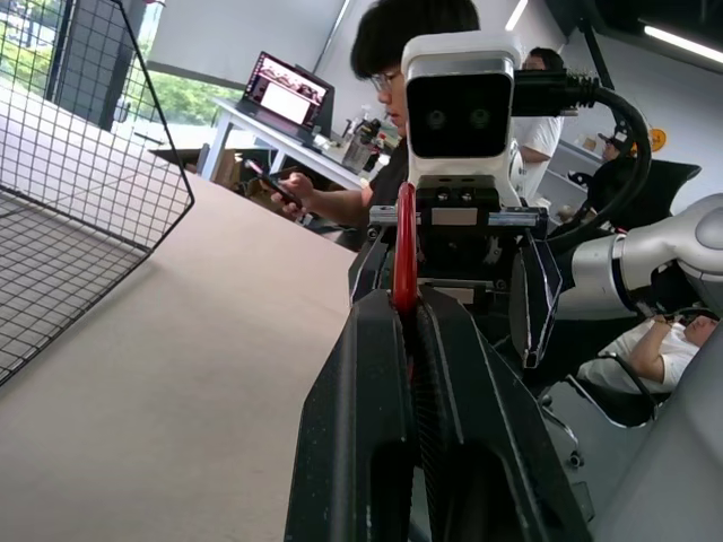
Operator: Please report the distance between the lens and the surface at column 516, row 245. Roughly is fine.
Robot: 19 centimetres.
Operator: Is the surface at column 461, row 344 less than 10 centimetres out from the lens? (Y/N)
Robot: Y.
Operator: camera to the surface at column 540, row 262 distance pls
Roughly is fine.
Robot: 17 centimetres.
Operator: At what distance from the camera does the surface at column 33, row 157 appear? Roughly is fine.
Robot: 48 centimetres.
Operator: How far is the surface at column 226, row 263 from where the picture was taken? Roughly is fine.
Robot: 47 centimetres.
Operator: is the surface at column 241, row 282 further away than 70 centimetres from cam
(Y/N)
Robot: N.
